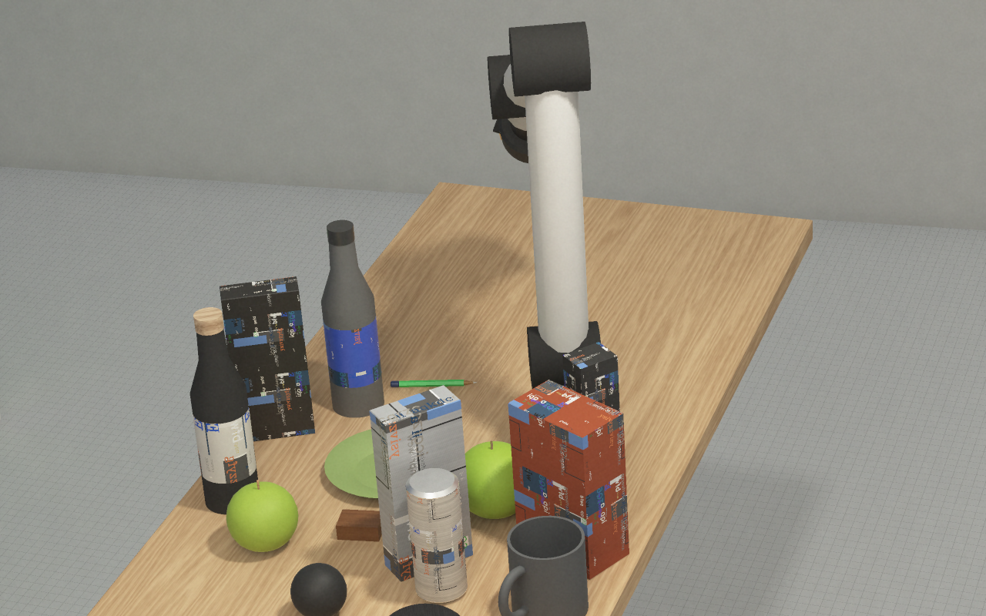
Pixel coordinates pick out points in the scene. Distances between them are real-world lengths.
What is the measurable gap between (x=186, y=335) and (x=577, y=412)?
2.482 metres

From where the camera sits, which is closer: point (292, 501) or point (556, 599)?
point (556, 599)

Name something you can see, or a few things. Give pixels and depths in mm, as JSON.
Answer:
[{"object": "box", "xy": [571, 467], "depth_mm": 2447}]

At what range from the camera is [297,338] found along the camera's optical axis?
271.9 cm

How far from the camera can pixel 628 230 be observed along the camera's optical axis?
3.169 m

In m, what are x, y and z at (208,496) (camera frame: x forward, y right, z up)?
(2.647, -0.307, -0.203)

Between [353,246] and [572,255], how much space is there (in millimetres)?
300

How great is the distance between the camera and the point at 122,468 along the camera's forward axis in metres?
4.426

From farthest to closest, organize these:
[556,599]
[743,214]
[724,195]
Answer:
[724,195] → [743,214] → [556,599]

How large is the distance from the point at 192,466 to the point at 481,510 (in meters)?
1.918

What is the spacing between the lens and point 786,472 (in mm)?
4279

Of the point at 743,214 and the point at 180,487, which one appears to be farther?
the point at 180,487

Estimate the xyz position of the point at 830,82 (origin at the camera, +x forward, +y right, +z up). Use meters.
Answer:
(4.948, 0.679, 0.455)

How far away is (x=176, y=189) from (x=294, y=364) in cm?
275.3

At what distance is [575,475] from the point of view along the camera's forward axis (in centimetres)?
244.8

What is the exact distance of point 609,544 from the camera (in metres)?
2.504

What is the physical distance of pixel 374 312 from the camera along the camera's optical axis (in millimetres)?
2767

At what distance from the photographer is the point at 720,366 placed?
112.41 inches
